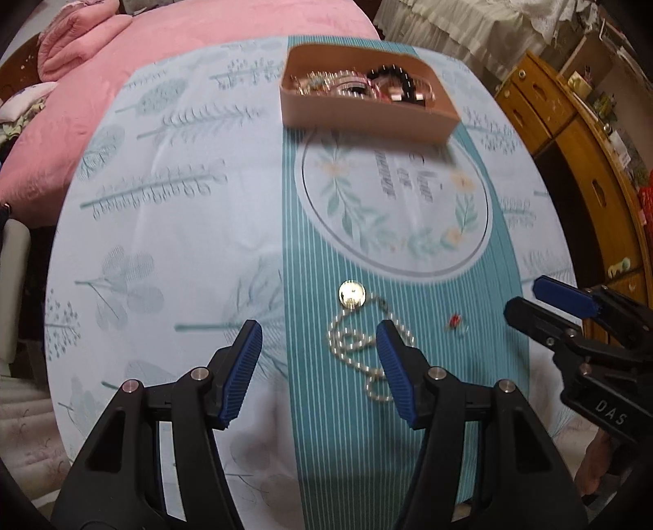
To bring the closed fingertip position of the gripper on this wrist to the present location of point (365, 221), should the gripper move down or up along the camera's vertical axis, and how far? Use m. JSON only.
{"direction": "up", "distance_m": 0.064}

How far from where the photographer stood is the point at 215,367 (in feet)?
0.260

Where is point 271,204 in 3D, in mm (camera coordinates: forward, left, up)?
(199, 40, 43)

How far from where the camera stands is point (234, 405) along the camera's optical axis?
2.82 inches

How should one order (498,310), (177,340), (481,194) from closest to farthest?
(177,340), (498,310), (481,194)

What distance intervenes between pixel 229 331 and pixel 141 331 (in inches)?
3.13

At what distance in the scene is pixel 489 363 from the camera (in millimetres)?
170

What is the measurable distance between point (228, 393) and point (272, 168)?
0.617 ft

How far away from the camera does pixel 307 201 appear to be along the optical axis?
20.2 cm

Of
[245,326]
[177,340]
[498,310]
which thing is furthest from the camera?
[498,310]

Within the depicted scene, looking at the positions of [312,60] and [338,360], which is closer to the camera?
[338,360]

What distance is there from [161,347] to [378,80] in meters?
0.354

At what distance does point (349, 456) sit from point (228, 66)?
469mm

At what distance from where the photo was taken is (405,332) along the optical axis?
6.80 inches

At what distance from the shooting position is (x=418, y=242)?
0.652 ft

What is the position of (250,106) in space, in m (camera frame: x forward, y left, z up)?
(0.237, 0.077, 0.169)

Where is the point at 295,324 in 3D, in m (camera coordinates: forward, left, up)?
(0.172, 0.017, -0.047)

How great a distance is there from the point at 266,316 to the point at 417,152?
0.702 ft

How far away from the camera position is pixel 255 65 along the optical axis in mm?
269

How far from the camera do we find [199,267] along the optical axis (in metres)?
0.178

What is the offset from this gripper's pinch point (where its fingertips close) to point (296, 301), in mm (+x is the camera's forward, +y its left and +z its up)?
(46, 17, 4)

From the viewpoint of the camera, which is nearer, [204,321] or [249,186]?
[204,321]

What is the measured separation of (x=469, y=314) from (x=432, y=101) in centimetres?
23.4

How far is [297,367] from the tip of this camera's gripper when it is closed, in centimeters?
5.4

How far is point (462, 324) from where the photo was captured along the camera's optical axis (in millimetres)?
179

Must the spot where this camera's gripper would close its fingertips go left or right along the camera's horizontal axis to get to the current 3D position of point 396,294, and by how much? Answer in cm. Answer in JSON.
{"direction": "right", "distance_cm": 5.8}

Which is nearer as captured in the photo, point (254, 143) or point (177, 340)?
point (177, 340)
